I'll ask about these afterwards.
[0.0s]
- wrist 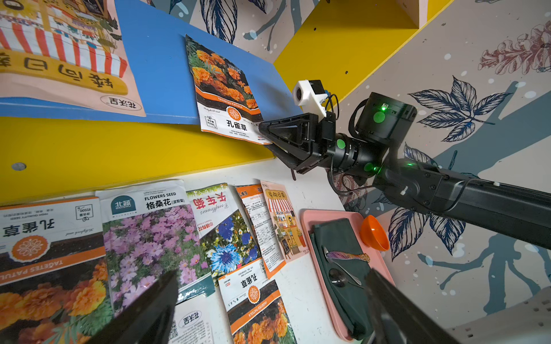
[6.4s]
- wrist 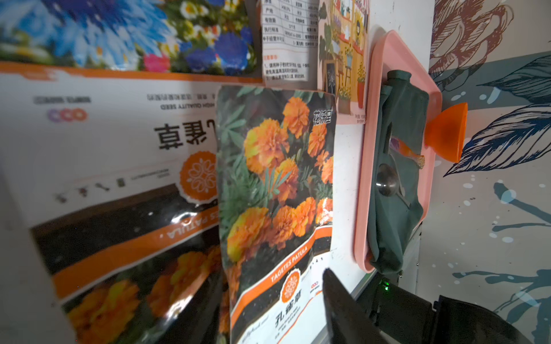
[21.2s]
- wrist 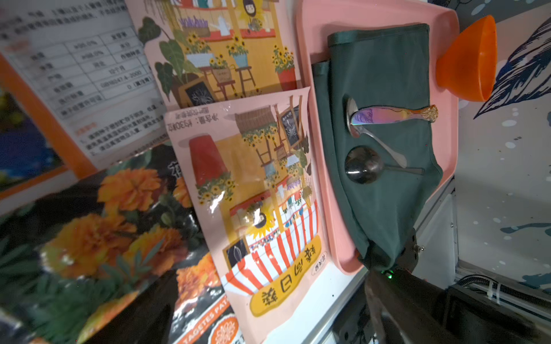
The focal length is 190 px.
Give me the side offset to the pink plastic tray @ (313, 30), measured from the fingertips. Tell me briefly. From here, 0.036 m right.
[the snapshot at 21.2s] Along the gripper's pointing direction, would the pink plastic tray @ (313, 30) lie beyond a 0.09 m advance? yep
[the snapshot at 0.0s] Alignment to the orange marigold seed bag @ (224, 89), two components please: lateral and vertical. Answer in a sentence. I'd say 0.073 m left and 0.055 m up.
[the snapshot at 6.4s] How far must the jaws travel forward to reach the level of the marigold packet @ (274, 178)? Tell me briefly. About 0.034 m along the axis.
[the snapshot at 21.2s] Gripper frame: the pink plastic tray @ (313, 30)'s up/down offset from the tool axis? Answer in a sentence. Shift 0.112 m up to line up.
